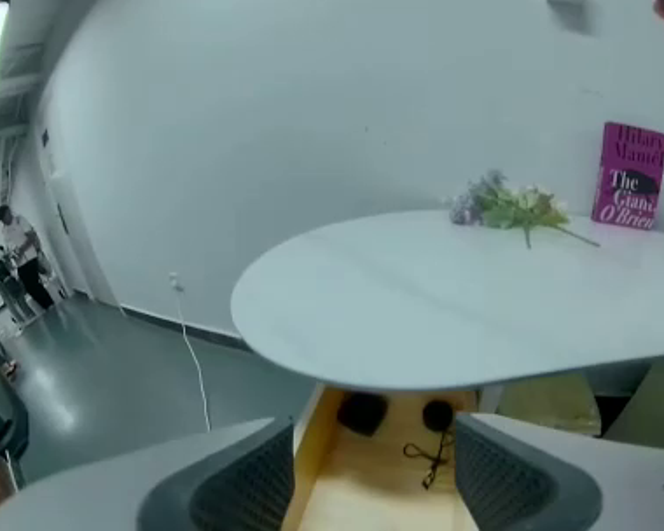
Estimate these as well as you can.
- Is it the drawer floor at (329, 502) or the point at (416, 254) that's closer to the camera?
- That's the drawer floor at (329, 502).
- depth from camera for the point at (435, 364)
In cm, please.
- I'd estimate 19.7cm.
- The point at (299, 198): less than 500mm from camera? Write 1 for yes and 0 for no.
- 0
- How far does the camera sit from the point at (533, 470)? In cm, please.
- I'd say 3.9cm.
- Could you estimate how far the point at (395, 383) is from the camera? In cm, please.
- 18.7cm or so.
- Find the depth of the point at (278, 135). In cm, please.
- 79.7cm or so.
